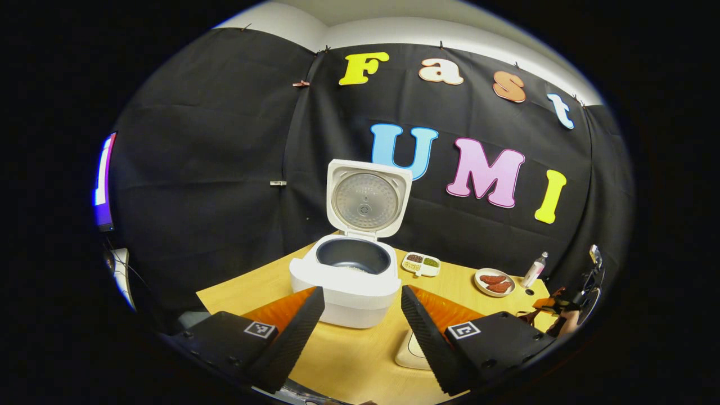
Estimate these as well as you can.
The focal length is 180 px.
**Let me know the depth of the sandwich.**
I can't see the sandwich here.

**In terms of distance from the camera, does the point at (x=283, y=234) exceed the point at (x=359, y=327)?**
Yes

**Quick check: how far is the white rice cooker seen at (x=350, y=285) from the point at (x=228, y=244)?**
I'd say 82.6 cm.

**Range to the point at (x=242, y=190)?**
The camera is 77.5 cm from the point at (x=242, y=190).

